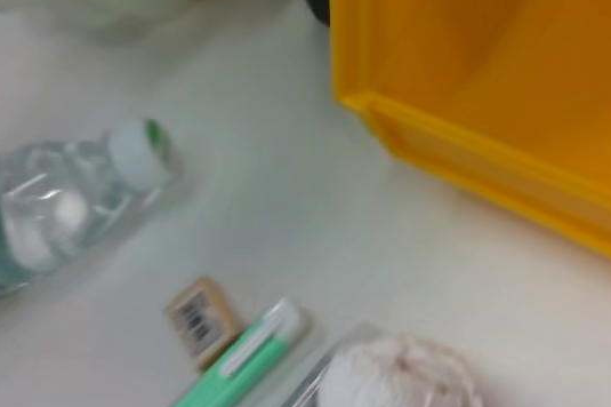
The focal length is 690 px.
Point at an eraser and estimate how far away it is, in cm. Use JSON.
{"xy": [202, 319], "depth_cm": 28.1}
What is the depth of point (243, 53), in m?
0.37
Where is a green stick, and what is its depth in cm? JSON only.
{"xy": [246, 366], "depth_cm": 26.6}
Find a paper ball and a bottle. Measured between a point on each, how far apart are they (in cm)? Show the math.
Paper ball: pixel (400, 378), depth ≈ 21.7 cm
Bottle: pixel (46, 207), depth ≈ 30.8 cm
Offset in the image plane ≈ 15.6 cm
Depth offset = 30.8 − 21.7 = 9.1 cm
Straight-line distance = √(offset in the image plane² + depth offset²) = √(15.6² + 9.1²) = 18.1 cm
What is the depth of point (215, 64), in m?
0.37
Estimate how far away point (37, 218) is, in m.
0.31
